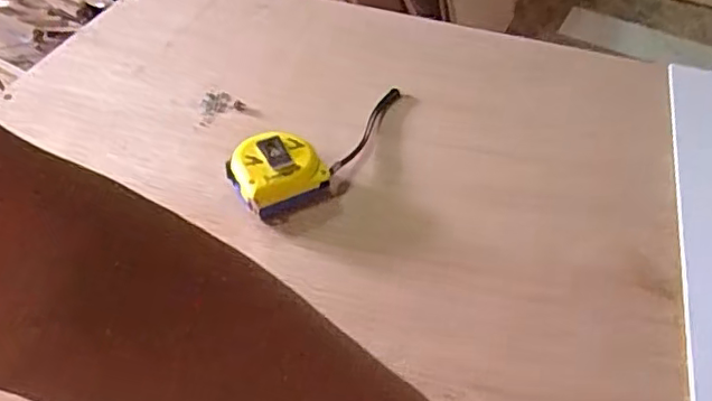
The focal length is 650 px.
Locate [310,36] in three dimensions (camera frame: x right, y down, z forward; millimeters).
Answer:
(-47, -174, 696)

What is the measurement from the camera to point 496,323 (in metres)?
0.442

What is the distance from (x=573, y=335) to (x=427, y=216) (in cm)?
14.7

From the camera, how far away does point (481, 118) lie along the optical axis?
606 mm

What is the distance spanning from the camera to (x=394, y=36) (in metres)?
0.691

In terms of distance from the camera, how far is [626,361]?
1.370ft

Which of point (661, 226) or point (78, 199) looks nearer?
point (78, 199)

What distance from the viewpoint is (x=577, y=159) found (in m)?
0.553

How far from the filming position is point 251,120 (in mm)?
595

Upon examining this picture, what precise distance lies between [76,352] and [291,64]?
0.458 m

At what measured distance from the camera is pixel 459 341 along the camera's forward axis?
1.426ft

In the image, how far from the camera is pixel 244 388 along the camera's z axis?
257 millimetres

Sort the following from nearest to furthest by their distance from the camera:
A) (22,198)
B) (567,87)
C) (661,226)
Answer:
(22,198), (661,226), (567,87)

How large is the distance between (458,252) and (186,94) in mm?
297

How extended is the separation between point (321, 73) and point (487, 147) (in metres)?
0.180

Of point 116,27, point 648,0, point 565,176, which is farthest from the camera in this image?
point 648,0

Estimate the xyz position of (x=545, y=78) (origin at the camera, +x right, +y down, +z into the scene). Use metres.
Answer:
(0.193, -0.123, 0.643)

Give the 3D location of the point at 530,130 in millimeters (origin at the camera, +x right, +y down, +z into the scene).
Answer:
(159, -64, 582)

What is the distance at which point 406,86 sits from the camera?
63.0 cm

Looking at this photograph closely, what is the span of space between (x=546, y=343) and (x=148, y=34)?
1.649 feet

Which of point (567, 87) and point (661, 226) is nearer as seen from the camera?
point (661, 226)

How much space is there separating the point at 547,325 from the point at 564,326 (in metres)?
0.012

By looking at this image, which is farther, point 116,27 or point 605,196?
point 116,27
